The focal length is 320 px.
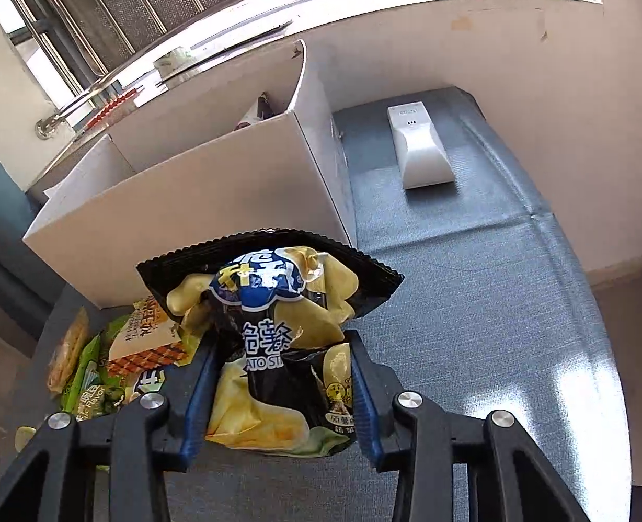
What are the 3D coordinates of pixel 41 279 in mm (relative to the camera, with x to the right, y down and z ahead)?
(-639, 47, 534)

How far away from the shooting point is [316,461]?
147 millimetres

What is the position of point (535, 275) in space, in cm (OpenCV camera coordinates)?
(13.7, 1.0, 17.1)

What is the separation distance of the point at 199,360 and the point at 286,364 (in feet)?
0.09

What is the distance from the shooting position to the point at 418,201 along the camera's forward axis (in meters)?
0.24

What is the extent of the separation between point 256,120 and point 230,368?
0.832ft

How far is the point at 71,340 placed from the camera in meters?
0.22

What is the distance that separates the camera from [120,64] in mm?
699

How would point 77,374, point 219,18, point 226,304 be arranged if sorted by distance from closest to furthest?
point 226,304, point 77,374, point 219,18

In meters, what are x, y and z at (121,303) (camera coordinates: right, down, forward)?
(-0.197, 0.044, 0.274)

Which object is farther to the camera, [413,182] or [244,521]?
[413,182]

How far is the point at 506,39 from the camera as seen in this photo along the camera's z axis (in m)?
0.30

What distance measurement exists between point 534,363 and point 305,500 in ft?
0.46

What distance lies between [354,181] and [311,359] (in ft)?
0.71

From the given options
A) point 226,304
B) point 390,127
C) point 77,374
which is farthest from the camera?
point 390,127

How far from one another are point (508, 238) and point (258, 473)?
0.21 m

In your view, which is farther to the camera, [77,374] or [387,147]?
[387,147]

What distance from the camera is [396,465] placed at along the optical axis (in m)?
0.07

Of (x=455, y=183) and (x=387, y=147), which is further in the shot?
(x=387, y=147)

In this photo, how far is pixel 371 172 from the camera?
11.26 inches

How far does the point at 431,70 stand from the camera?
0.35 metres

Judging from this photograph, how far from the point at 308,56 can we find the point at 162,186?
15.5 centimetres

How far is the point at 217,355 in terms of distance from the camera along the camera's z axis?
0.10 meters
